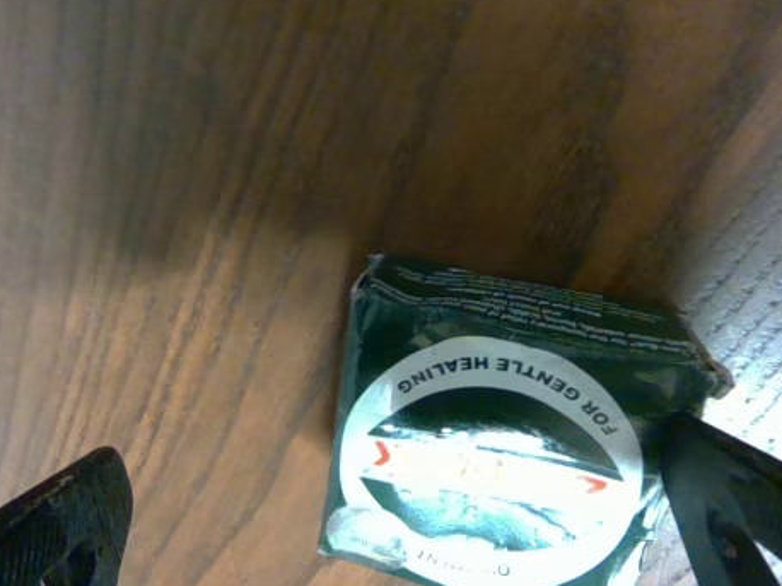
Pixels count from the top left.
the dark green Zam-Buk box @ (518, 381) offset from the gripper tips along pointing direction (cm)	0.8
offset from gripper axis to the dark green Zam-Buk box (cm; count right and up as positive)	(+2.4, +1.5)
